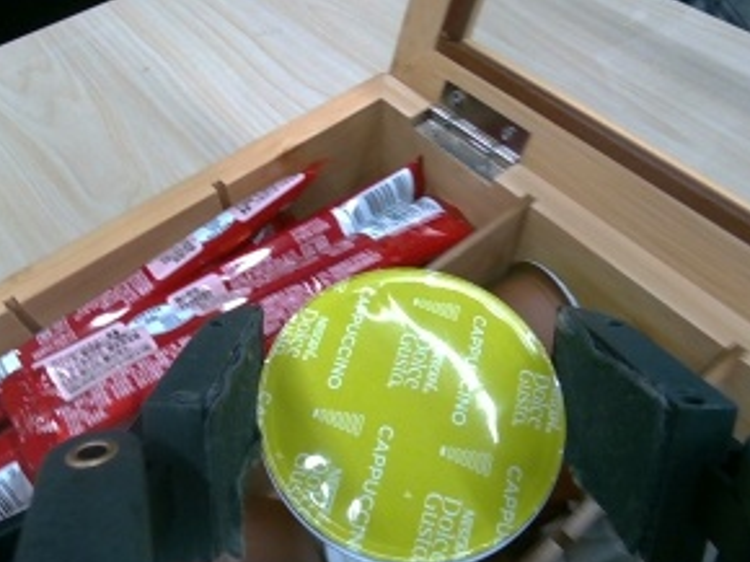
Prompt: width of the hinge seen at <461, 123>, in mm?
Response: 19 mm

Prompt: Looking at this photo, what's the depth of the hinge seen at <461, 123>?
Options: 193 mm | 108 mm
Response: 193 mm

